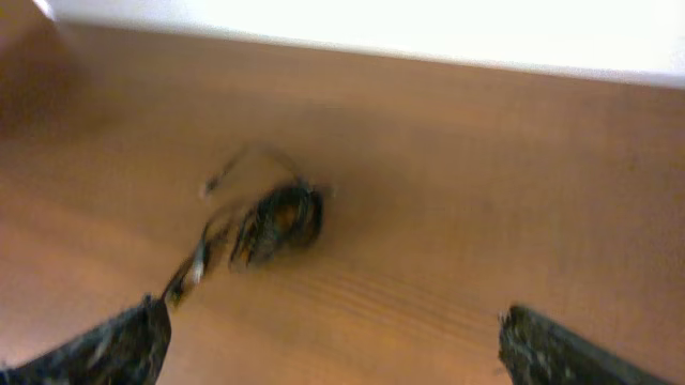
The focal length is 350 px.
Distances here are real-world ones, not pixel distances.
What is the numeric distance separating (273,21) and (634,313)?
25.63 inches

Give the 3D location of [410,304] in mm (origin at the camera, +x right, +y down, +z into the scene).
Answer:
(71, 112, 344)

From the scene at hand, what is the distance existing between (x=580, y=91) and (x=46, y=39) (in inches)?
41.61

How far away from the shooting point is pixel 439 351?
317 millimetres

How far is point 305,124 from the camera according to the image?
50.8 centimetres

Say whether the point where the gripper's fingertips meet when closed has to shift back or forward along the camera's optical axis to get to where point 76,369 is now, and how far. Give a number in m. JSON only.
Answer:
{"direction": "back", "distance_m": 0.033}

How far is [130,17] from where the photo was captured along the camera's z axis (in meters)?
0.754

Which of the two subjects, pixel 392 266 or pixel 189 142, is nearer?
pixel 392 266

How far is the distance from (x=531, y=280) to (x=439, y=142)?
0.655ft

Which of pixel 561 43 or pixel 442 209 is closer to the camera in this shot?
pixel 442 209

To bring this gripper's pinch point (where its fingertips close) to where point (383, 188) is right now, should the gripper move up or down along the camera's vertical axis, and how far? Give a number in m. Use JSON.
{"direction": "up", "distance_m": 0.038}

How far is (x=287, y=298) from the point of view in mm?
364

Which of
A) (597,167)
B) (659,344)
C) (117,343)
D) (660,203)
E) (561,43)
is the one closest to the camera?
(117,343)

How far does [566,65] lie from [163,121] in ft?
2.035

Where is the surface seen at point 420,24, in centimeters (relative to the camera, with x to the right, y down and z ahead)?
(12.4, -25.6, 52.9)

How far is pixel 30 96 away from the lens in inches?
25.56

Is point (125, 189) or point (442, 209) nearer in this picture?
point (442, 209)

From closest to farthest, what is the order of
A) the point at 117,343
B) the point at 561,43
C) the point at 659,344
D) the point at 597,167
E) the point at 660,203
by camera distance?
the point at 117,343 < the point at 659,344 < the point at 660,203 < the point at 597,167 < the point at 561,43

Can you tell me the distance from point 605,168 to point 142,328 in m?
0.482

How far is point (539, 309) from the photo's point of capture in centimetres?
32.5

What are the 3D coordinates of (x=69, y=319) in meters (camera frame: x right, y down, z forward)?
(-0.302, 0.143, 0.384)

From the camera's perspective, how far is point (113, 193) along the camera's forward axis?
0.482m

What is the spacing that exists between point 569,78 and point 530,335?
1.753 feet

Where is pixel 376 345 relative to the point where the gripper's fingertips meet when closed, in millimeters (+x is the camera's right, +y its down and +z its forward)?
(35, 111, 232)

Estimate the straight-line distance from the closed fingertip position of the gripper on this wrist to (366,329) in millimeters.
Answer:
263

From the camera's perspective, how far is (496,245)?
36.7 centimetres

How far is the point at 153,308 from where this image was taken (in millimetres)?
87
